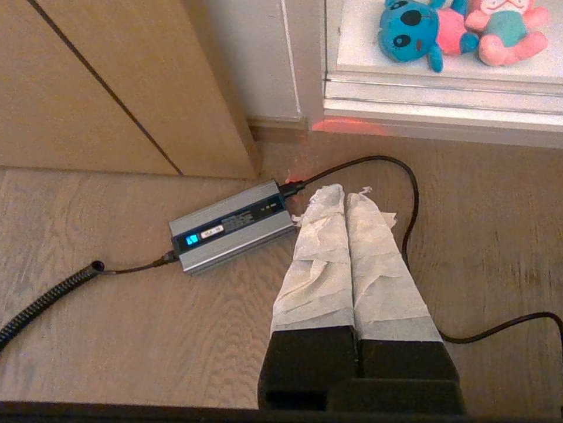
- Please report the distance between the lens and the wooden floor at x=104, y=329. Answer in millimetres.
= 744
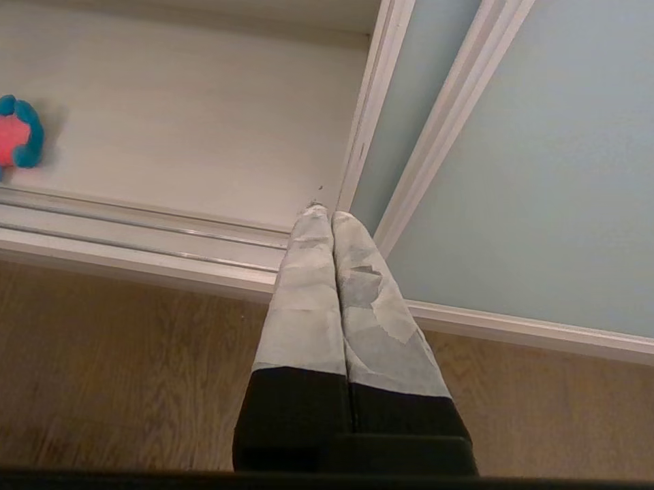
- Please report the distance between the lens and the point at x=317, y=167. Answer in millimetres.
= 781
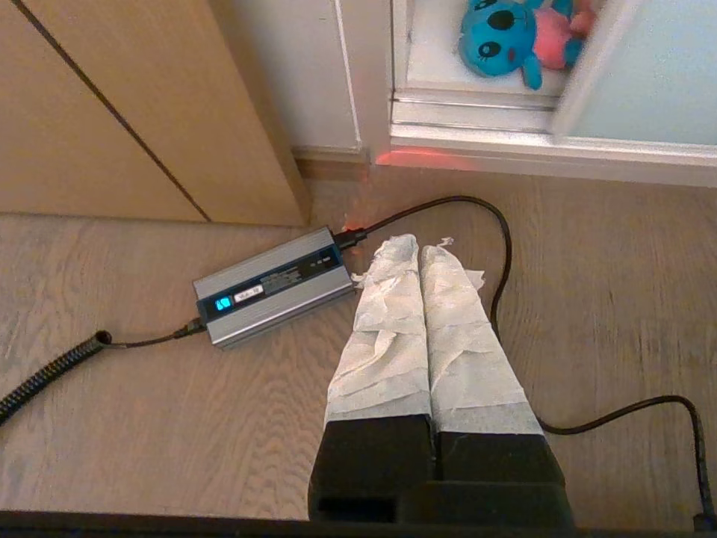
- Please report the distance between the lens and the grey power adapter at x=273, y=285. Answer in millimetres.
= 721
